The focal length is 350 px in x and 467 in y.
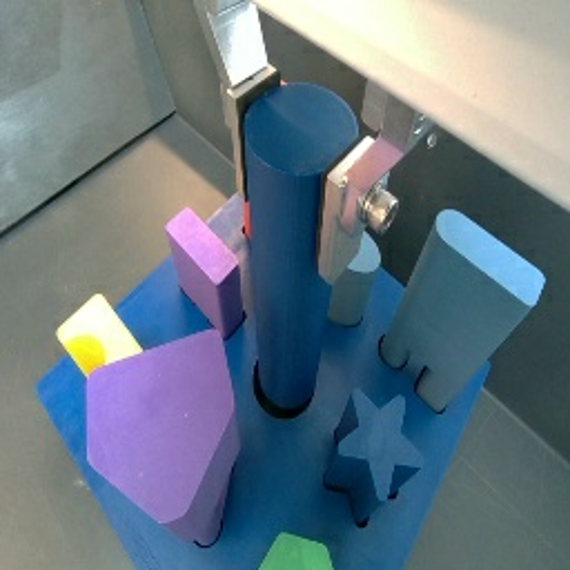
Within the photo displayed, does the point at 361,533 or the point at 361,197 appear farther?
the point at 361,533

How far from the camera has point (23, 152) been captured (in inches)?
13.99

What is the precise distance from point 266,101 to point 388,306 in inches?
7.19

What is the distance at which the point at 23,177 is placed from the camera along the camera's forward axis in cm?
35.5

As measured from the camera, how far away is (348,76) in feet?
0.906

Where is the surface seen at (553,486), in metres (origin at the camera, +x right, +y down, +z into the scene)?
(0.211, 0.117, 0.265)

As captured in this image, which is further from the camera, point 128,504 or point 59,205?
point 59,205

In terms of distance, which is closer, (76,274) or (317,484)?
(317,484)

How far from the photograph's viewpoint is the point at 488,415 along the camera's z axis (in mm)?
288

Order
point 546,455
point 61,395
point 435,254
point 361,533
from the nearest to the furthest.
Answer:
point 435,254 → point 361,533 → point 61,395 → point 546,455

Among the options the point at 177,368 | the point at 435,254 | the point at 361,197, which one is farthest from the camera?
the point at 435,254

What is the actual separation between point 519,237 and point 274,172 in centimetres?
21.8

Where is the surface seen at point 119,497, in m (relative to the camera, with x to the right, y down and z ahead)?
(-0.095, 0.095, 0.204)

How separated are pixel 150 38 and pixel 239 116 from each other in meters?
0.376

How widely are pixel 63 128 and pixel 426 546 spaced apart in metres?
0.452

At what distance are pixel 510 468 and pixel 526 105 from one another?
0.284 metres

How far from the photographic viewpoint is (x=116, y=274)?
33.4 centimetres

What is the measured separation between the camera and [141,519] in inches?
7.86

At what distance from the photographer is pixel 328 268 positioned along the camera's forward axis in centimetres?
12.8

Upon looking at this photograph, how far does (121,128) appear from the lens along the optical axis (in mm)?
407

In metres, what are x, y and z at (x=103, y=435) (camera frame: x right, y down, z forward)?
(-0.062, 0.040, 0.122)

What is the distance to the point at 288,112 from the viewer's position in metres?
0.124

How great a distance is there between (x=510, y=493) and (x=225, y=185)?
1.106 ft
